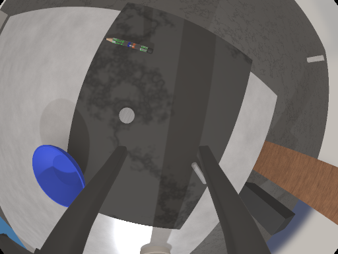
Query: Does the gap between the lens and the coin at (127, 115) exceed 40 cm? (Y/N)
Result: N
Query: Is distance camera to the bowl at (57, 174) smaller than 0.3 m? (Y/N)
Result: Y
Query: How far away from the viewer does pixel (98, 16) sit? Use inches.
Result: 5.9
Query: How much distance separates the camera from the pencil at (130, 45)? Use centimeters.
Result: 16.2
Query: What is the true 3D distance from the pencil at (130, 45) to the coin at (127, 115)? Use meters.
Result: 0.108
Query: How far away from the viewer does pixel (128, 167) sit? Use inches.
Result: 7.8
